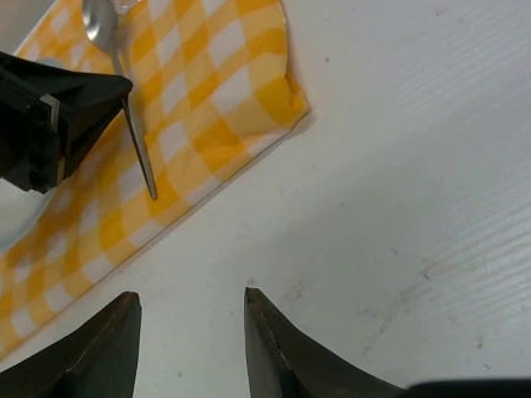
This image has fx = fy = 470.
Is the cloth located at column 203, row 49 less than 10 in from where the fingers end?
yes

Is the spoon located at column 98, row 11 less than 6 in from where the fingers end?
no

